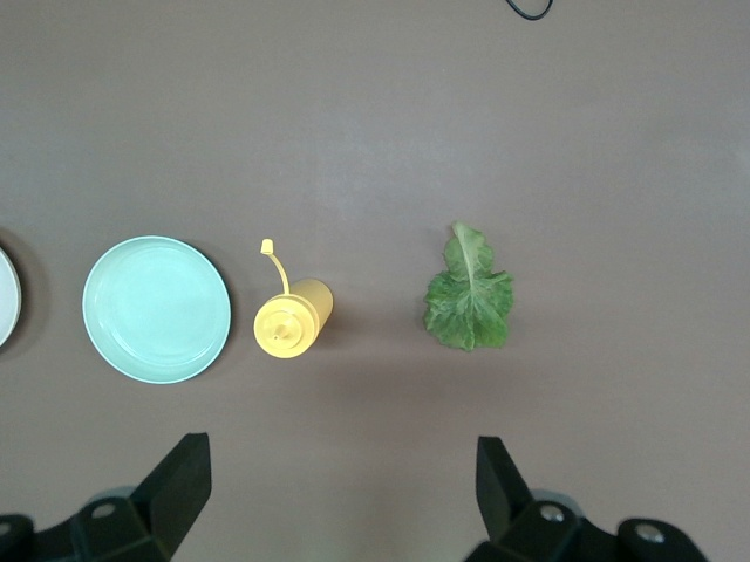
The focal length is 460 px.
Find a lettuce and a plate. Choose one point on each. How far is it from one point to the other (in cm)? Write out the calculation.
Lettuce: pixel (470, 299), depth ≈ 59.1 cm
Plate: pixel (157, 315), depth ≈ 61.3 cm
Difference across the image ≈ 42.0 cm
Depth difference = 61.3 - 59.1 = 2.2 cm
Straight-line distance = √(difference across the image² + depth difference²) = √(42.0² + 2.2²) = 42.1 cm
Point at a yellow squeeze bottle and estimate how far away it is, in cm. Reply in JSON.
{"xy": [290, 321], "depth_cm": 43.7}
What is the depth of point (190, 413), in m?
0.637
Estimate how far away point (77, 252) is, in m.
0.613
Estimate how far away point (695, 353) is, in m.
0.605
